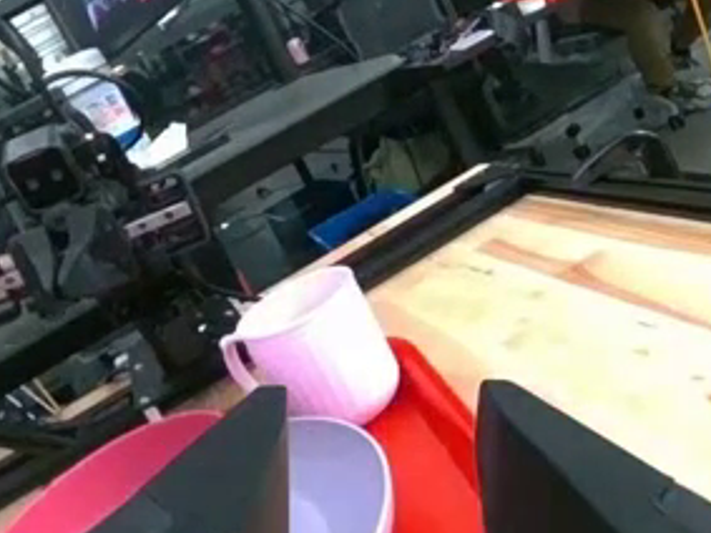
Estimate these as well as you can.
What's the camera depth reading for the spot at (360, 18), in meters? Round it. 3.4
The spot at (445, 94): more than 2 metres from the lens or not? yes
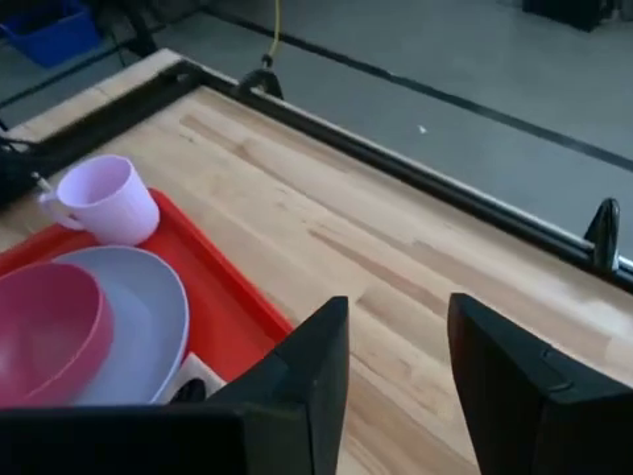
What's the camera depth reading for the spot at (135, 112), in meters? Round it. 0.8
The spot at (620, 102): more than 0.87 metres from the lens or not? yes
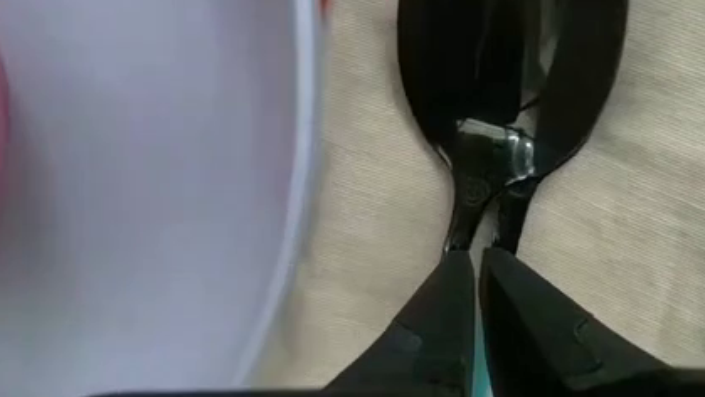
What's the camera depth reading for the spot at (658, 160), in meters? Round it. 0.1
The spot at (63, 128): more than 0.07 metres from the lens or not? yes
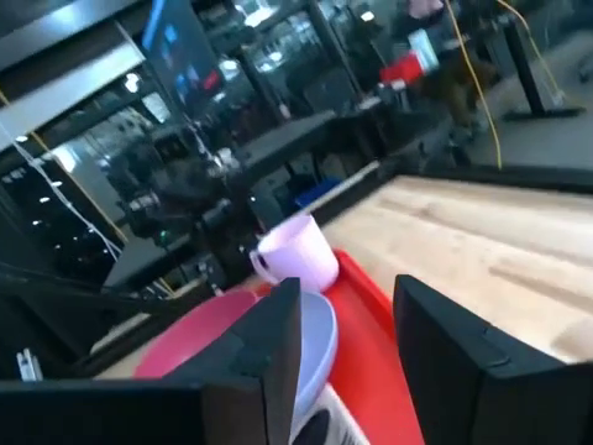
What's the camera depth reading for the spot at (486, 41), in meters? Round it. 3.3
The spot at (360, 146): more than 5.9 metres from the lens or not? no
